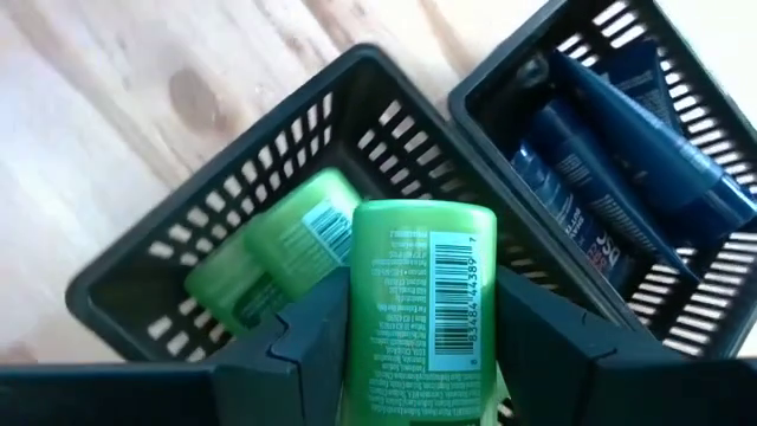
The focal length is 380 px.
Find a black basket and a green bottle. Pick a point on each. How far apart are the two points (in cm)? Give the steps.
Black basket: at (698, 317), depth ≈ 17.0 cm
Green bottle: at (421, 365), depth ≈ 7.9 cm
Offset across the image ≈ 13.4 cm
Depth offset = 17.0 − 7.9 = 9.1 cm
Distance = √(offset across the image² + depth offset²) = √(13.4² + 9.1²) = 16.2 cm
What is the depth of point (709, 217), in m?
0.154
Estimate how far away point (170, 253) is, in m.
0.115
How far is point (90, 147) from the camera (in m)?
0.147
